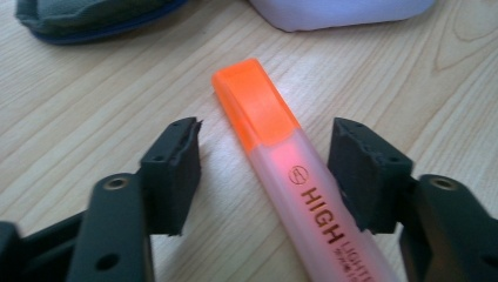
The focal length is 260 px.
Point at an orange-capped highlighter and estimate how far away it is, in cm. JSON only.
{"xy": [340, 253], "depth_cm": 8.3}
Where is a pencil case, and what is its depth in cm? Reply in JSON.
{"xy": [65, 21], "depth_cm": 11.6}
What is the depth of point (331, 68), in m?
0.13
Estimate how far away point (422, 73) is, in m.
0.13
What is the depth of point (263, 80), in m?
0.11
